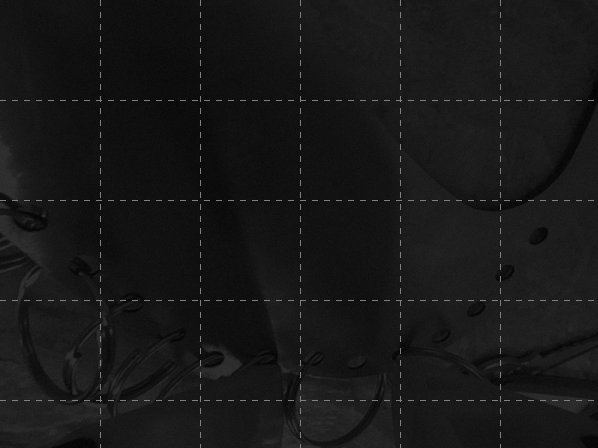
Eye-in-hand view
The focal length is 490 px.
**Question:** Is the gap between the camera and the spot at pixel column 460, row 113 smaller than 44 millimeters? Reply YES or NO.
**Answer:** NO.

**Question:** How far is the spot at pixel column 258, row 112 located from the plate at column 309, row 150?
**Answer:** 10 millimeters.

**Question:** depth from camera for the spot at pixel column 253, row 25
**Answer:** 66 millimeters.

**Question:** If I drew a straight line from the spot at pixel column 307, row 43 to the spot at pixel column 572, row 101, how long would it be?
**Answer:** 46 millimeters.

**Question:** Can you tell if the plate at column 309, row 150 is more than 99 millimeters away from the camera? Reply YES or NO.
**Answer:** NO.

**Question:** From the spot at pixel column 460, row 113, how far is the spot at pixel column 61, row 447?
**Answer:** 74 millimeters.

